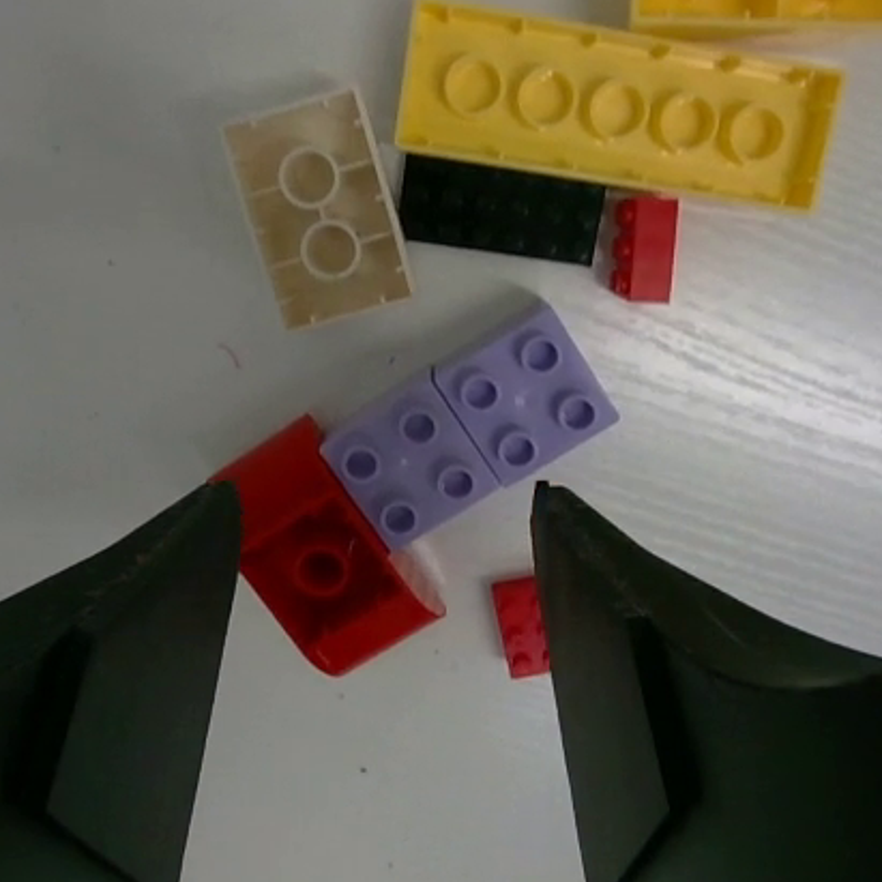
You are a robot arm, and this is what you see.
Tell me the distance between the black brick @ [503, 209] and the red brick @ [327, 556]. Give it in centimeters. Just the number.
9.2
Tell me the distance between the small red plate @ [520, 625] and the long yellow brick @ [616, 101]. Give it in centimeters. Just the number.
13.1
width of the cream brick @ [316, 207] in centimeters? Just the number.
3.1
How long do you think the cream brick @ [316, 207] is in centimeters? Just the number.
4.6
